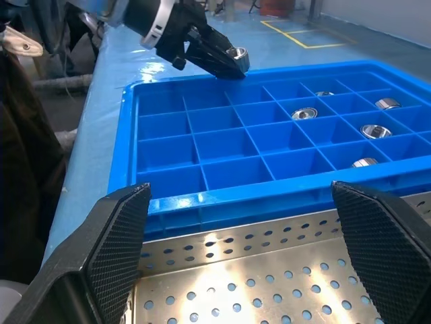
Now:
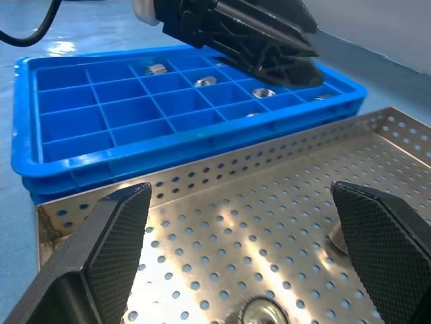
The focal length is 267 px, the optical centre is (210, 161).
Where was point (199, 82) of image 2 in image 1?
[298, 113]
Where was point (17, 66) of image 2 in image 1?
[124, 92]
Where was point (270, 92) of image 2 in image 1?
[384, 130]
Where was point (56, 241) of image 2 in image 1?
[136, 281]
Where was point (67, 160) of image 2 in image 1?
[158, 201]
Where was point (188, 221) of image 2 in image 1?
[278, 284]
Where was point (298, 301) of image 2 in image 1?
out of view
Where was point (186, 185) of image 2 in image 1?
[279, 239]
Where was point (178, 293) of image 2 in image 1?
out of view
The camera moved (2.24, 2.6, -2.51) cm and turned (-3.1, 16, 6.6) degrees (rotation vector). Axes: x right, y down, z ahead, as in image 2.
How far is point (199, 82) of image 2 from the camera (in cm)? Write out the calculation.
Match in image 1: (298, 113)
Lens distortion: small
Corrected for the turn = (298, 113) rotated by (3.1, -16, -6.6) degrees = (215, 95)
Parallax in x = 215 − 199 = 16 px
Pixels from centre = 215 − 210 = 5 px
Depth = (focal length × move right − pixels from centre × move ahead) / parallax = (267 × 2.24 − 5 × (-2.51)) / 16 = (598.08 − (-12.55)) / 16 = 610.63 / 16 = 38.2 cm
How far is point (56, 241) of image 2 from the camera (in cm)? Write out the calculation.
Match in image 1: (136, 281)
Lens distortion: small
Corrected for the turn = (136, 281) rotated by (3.1, -16, -6.6) degrees = (66, 290)
Parallax in y = 290 − 241 = 49 px
Pixels from centre = 290 − 161 = 129 px
Depth = (focal length × move down − pixels from centre × move ahead) / parallax = (267 × 2.6 − 129 × (-2.51)) / 49 = (694.2 − (-323.79)) / 49 = 1017.99 / 49 = 20.8 cm
